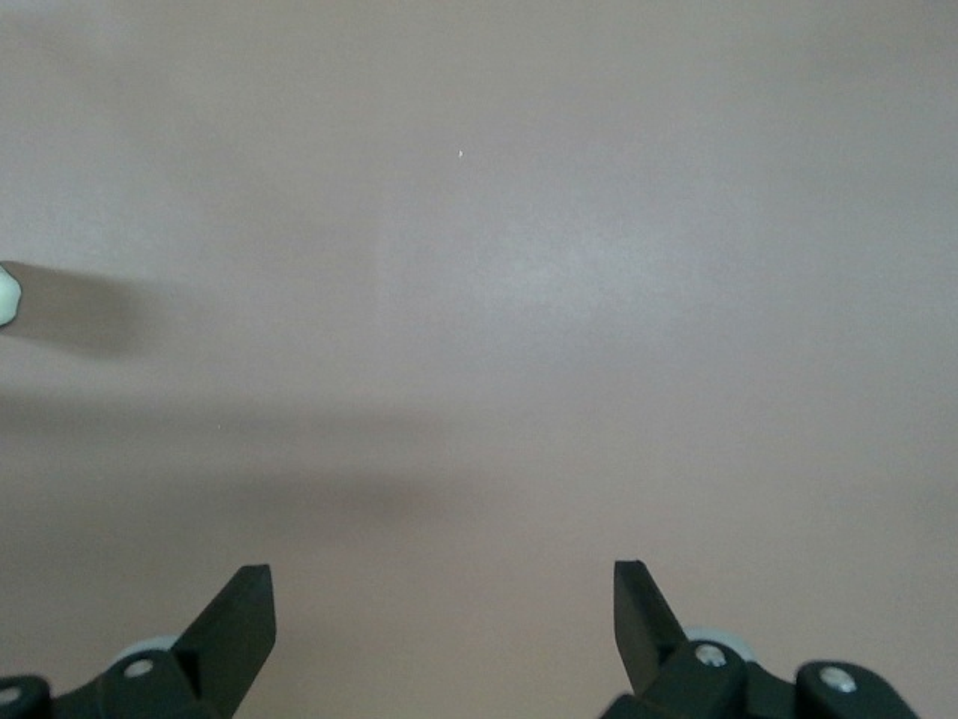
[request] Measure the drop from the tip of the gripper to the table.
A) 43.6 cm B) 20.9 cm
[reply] A
